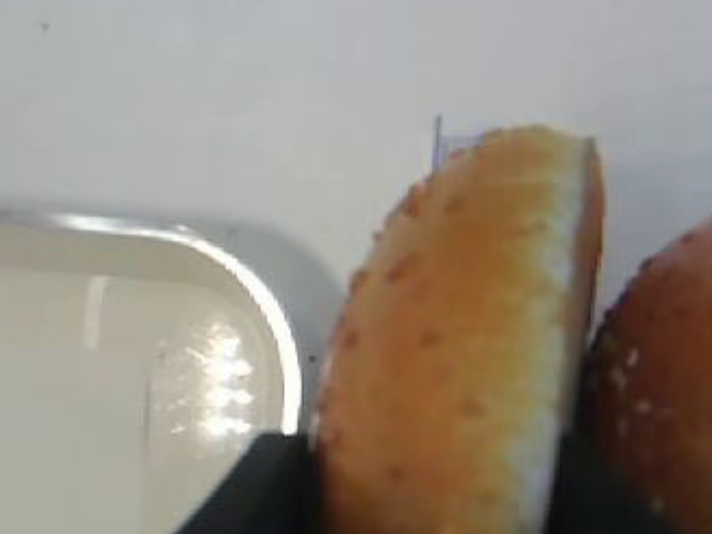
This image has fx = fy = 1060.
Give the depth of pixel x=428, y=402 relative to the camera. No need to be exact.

10 centimetres.

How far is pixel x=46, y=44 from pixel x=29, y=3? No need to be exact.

1 centimetre.

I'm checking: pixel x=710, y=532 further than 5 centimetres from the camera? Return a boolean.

True

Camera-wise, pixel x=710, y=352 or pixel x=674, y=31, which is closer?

Pixel x=710, y=352.

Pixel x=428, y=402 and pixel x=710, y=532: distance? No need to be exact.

4 centimetres.

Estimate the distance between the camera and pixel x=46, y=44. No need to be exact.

22 centimetres.

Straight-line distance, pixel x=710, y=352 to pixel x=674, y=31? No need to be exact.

10 centimetres.

